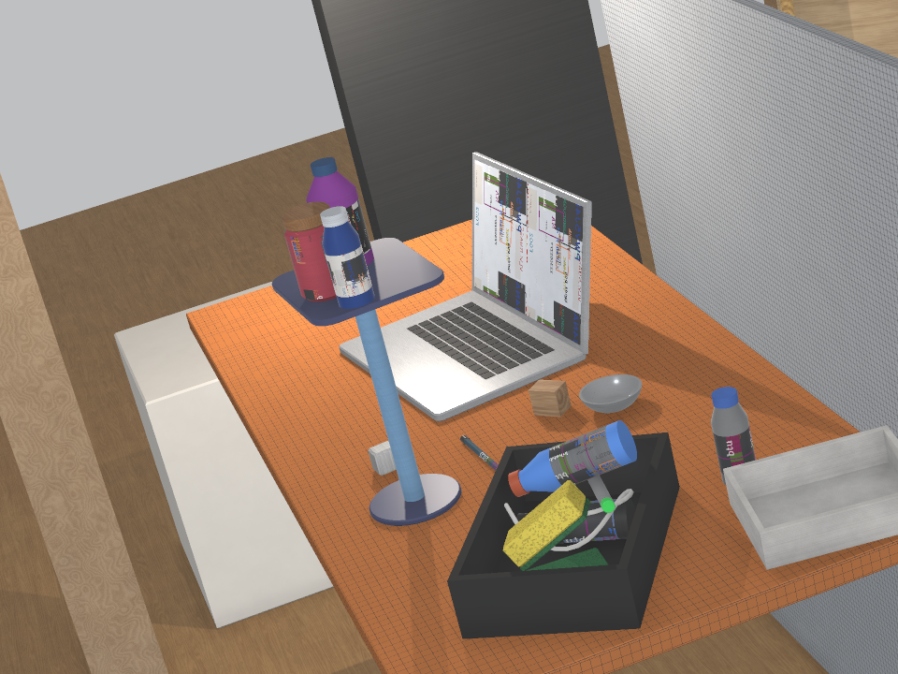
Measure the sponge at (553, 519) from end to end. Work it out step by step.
Physical size ≈ 10.5 cm
Endpoints: (510, 556), (583, 494)
Apparent size = √((583 - 510)² + (556 - 494)²) = 96 px
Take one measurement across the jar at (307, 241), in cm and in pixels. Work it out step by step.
Physical size ≈ 11.3 cm
Endpoints: (305, 203), (312, 300)
Apparent size = √((312 - 305)² + (300 - 203)²) = 97 px
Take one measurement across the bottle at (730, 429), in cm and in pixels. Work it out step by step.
Physical size ≈ 9.1 cm
Endpoints: (722, 388), (737, 463)
Apparent size = √((737 - 722)² + (463 - 388)²) = 76 px
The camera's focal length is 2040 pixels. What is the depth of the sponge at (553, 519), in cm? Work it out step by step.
Depth = focal length × physical size / apparent size = 2040 × 10.5 / 96 = 223.1 cm
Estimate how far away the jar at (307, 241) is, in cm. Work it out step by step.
Depth = focal length × physical size / apparent size = 2040 × 11.3 / 97 = 237.6 cm
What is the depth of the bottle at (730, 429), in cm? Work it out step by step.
Depth = focal length × physical size / apparent size = 2040 × 9.1 / 76 = 244.3 cm
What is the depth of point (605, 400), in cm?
268.8
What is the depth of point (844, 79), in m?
2.569
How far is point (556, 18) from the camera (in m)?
3.594
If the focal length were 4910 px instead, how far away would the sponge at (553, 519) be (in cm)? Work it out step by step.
Depth = focal length × physical size / apparent size = 4910 × 10.5 / 96 = 537.0 cm
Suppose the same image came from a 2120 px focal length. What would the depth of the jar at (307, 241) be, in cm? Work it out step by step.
Depth = focal length × physical size / apparent size = 2120 × 11.3 / 97 = 247.0 cm
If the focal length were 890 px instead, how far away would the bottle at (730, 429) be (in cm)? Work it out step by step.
Depth = focal length × physical size / apparent size = 890 × 9.1 / 76 = 106.6 cm
